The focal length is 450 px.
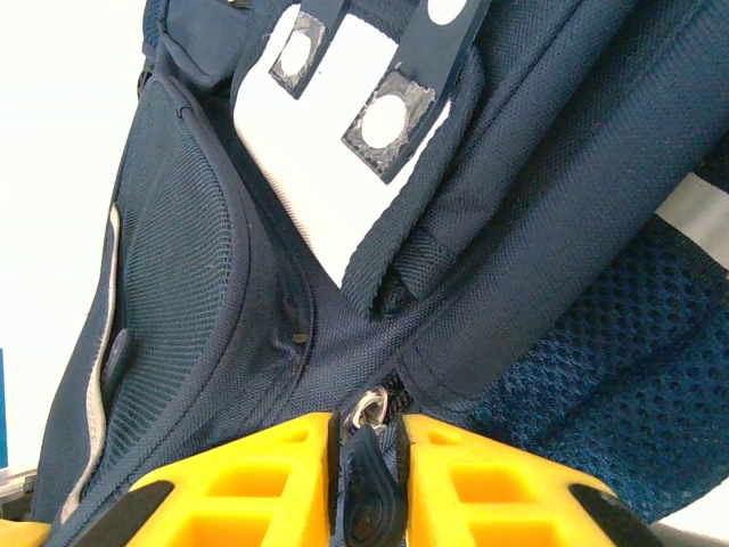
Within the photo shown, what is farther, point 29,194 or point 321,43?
point 29,194

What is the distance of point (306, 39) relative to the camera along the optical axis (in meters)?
0.149

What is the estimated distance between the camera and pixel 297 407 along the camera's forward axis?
12.4 centimetres

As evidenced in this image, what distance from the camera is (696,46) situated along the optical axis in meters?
0.078

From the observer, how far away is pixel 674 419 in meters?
0.091

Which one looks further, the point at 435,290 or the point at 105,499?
the point at 105,499

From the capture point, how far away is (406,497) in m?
0.082

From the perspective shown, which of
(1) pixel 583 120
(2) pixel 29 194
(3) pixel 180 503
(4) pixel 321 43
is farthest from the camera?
(2) pixel 29 194

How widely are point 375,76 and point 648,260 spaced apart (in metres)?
0.082

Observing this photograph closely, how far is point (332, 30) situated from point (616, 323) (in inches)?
4.63

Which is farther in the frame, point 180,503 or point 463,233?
point 463,233

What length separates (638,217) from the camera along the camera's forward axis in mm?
87

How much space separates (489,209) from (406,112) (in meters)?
0.033

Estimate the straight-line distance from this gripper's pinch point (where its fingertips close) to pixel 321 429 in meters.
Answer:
0.016

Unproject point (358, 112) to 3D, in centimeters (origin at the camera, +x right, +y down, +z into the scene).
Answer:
(-0.1, -4.5, 12.5)

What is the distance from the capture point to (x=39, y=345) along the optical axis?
25.79 inches

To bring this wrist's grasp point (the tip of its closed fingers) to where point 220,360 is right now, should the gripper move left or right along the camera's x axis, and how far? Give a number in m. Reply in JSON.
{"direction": "left", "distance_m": 0.040}

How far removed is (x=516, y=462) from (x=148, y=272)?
6.27 inches

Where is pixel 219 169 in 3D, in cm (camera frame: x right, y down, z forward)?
(-4.6, -3.3, 14.3)

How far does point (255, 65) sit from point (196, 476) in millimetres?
153

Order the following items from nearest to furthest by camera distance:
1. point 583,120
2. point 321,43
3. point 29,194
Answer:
point 583,120
point 321,43
point 29,194

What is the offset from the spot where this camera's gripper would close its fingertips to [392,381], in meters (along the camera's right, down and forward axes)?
(0.006, -0.007, 0.018)

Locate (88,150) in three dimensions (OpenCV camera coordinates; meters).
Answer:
(-0.357, -0.159, 0.577)

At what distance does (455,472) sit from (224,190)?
0.103 meters

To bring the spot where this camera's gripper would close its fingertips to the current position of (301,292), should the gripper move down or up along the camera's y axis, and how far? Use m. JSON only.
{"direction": "up", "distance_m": 0.028}

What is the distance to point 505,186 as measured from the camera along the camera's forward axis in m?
0.095

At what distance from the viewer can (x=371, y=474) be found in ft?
0.272
